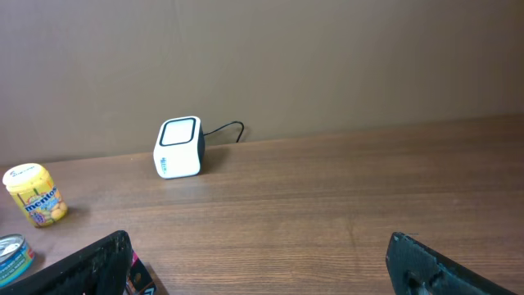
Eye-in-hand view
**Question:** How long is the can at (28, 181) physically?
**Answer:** 11 cm

